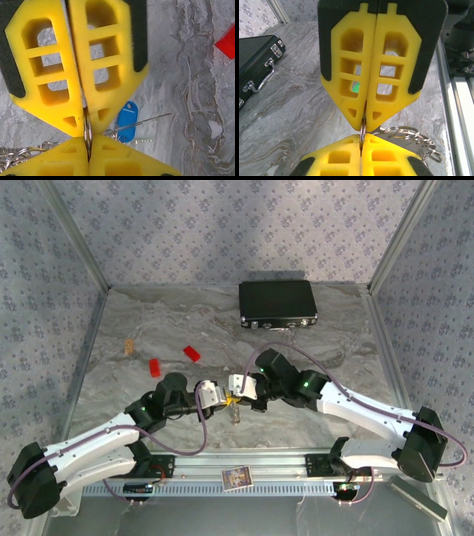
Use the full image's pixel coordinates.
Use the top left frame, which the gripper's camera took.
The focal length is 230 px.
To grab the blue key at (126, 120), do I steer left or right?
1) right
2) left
1) right
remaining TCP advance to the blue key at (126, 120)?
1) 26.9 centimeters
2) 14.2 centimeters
2) 14.2 centimeters
